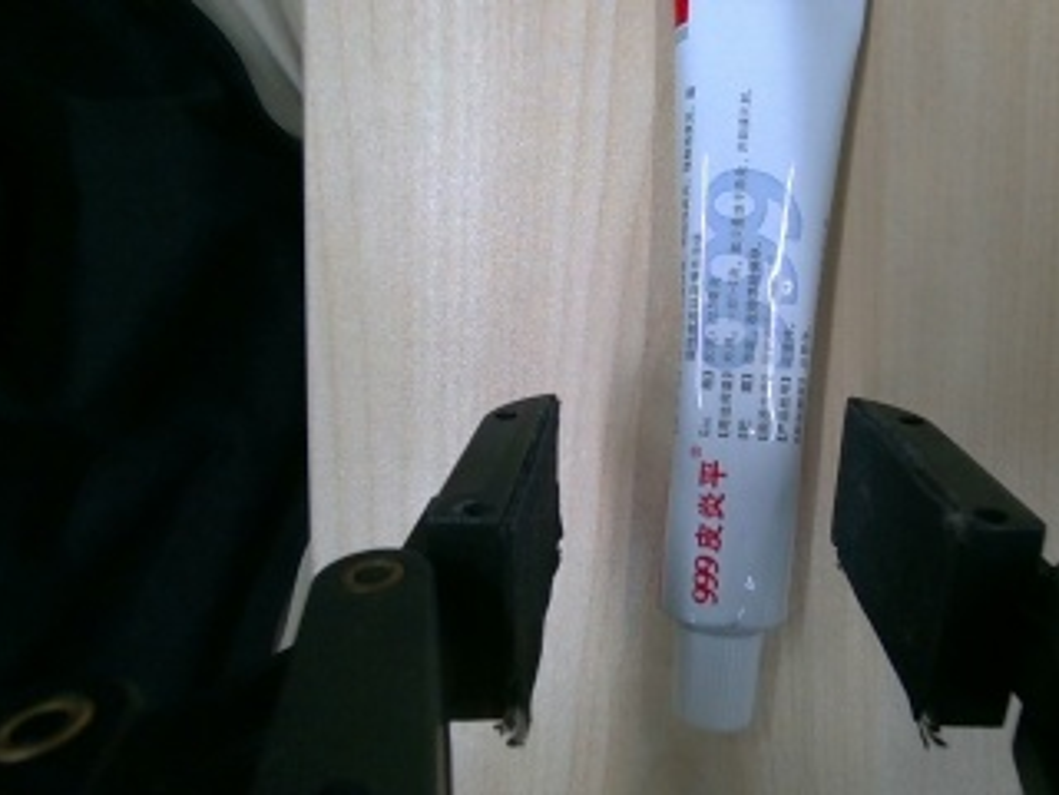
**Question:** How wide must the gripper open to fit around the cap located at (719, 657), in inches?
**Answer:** about 0.5 inches

